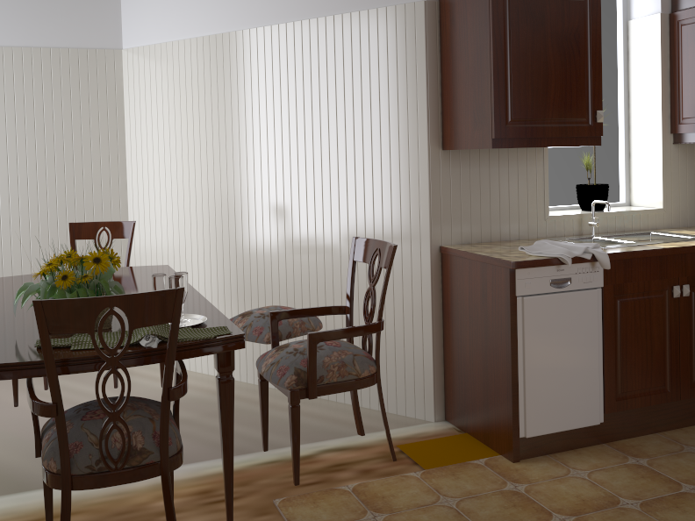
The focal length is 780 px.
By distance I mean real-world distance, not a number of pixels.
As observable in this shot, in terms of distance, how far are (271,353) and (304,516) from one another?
22.9 inches

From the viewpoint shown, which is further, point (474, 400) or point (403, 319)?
point (403, 319)

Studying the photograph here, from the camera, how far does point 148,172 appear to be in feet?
15.5

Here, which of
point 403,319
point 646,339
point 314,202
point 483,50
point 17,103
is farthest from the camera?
point 17,103

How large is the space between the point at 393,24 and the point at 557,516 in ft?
7.19

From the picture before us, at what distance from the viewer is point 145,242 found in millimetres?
4828

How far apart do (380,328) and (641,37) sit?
2490mm

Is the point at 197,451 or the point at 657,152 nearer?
the point at 197,451

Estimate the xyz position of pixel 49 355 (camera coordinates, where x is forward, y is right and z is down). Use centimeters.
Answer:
(183, -68, 22)

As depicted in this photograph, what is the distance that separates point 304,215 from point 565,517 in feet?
6.42

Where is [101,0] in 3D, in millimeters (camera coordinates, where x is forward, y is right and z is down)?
(4688, -1524, -1605)

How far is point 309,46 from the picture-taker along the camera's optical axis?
387 cm

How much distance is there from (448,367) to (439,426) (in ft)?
0.88

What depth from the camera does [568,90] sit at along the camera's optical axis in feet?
10.6

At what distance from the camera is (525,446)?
3203 millimetres

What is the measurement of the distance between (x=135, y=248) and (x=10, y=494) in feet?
6.73

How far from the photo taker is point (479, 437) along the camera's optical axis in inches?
135

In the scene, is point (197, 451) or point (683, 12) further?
point (683, 12)

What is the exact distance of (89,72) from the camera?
471 centimetres

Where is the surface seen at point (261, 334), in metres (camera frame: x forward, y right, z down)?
(3.14, -0.34, 0.29)

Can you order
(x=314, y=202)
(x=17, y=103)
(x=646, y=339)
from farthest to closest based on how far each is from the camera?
(x=17, y=103) > (x=314, y=202) > (x=646, y=339)

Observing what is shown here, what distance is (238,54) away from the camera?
4165 millimetres

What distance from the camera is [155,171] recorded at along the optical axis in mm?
4691
